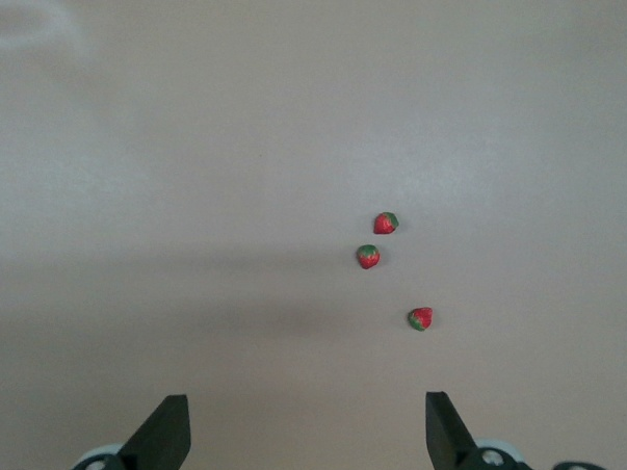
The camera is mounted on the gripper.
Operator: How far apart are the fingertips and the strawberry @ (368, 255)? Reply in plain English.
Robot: The strawberry @ (368, 255) sits 43.6 cm from the gripper's fingertips.
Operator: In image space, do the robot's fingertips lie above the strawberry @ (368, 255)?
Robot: No.
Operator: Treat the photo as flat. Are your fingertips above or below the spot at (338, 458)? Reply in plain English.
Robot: In the photo, the fingertips are above the spot at (338, 458).
